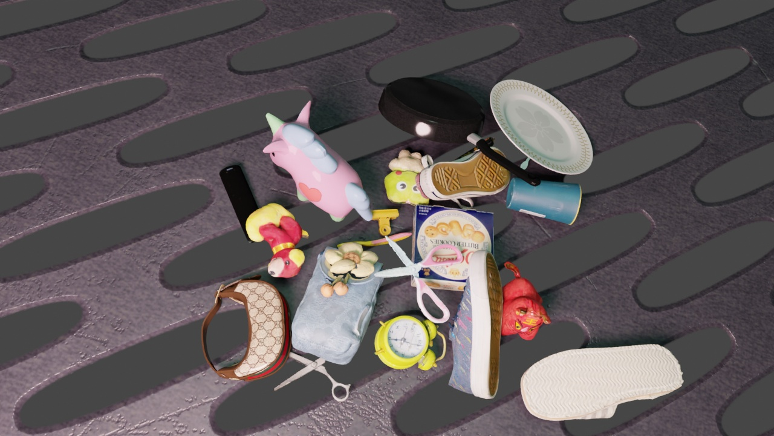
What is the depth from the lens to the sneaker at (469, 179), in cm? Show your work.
Opposite edges: (421, 193), (505, 168)
Actual size across the view ≈ 16.0 cm
Size in the image = √((505 − 421)² + (193 − 168)²) = 88 px
Focal length ≈ 550 px
Depth = focal length × actual size / size in the image = 550 × 16.0 / 88 = 100.0 cm
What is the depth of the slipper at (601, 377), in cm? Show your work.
Opposite edges: (520, 388), (683, 377)
Actual size across the view ≈ 26.9 cm
Size in the image = √((683 − 520)² + (388 − 377)²) = 163 px
Depth = focal length × actual size / size in the image = 550 × 26.9 / 163 = 90.8 cm
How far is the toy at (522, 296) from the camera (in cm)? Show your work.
Opposite edges: (511, 262), (508, 335)
Actual size across the view ≈ 12.4 cm
Size in the image = √((511 − 508)² + (335 − 262)²) = 73 px
Depth = focal length × actual size / size in the image = 550 × 12.4 / 73 = 93.4 cm
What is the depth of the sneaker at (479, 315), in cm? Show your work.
Opposite edges: (480, 250), (473, 395)
Actual size across the view ≈ 23.8 cm
Size in the image = √((480 − 473)² + (395 − 250)²) = 145 px
Depth = focal length × actual size / size in the image = 550 × 23.8 / 145 = 90.3 cm
